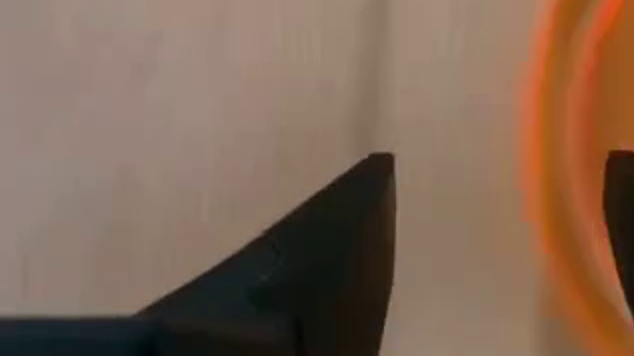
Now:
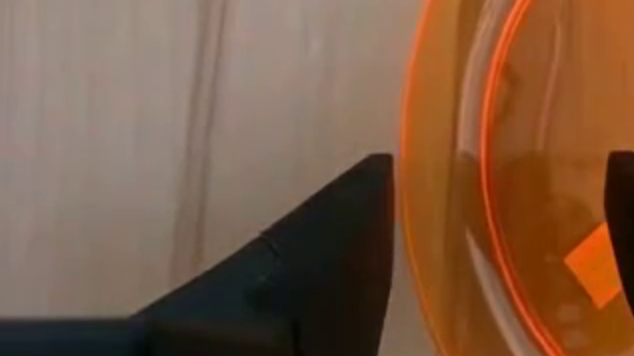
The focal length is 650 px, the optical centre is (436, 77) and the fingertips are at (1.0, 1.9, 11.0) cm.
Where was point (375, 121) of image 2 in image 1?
[496, 112]
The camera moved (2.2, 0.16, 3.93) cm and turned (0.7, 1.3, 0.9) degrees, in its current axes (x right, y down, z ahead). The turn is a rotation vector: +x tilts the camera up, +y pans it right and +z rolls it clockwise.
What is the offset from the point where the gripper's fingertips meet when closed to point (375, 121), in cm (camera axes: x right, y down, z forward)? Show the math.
In image 1: (496, 112)
Lens distortion: small
Corrected for the turn = (496, 112) rotated by (-0.7, -1.3, -0.9) degrees = (482, 119)
Parallax in x = 482 − 375 = 107 px
Pixels from centre = 482 − 436 = 46 px
Depth = (focal length × move right − pixels from centre × move ahead) / parallax = (650 × 2.2 − 46 × 3.93) / 107 = (1430 − 180.78) / 107 = 1249.22 / 107 = 11.7 cm
Right of the camera = (x − centre x) × depth / focal length = (375 − 436) × 11.7 / 650 = -1.1 cm
Down from the camera = (y − centre y) × depth / focal length = (121 − 77) × 11.7 / 650 = 0.8 cm
From the fingertips = (right, down, depth) − fingertips = (-1.1, 0.8, 11.7) − (1.0, 1.9, 11.0) = (-2.1, -1.1, 0.7) cm
Is that point where the fingertips would close? maybe
